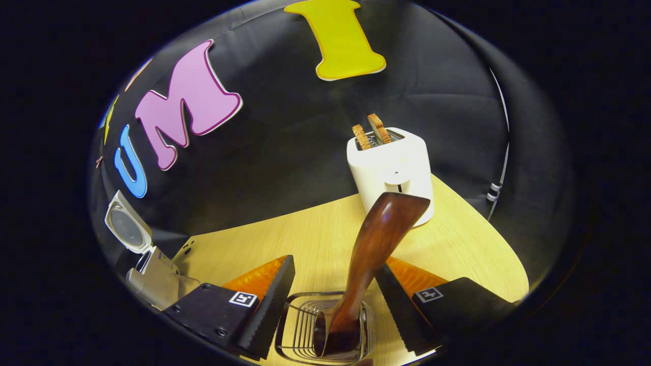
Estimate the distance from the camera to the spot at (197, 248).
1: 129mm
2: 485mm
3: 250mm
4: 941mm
2

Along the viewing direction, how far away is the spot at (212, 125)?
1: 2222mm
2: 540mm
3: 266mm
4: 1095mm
3

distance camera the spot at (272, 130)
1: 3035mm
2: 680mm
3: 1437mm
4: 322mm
4

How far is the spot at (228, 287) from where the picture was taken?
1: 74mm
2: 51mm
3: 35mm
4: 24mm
1

